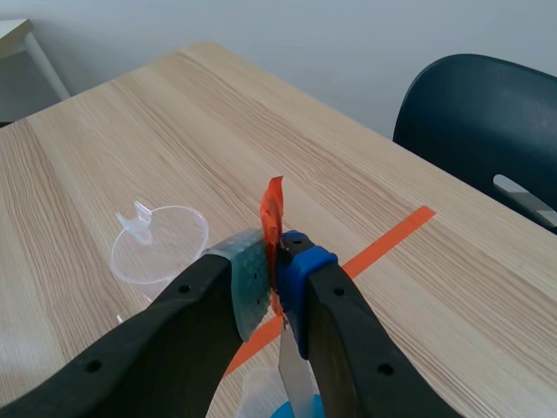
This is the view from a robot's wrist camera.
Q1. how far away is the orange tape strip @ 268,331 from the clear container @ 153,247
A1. 15.3 centimeters

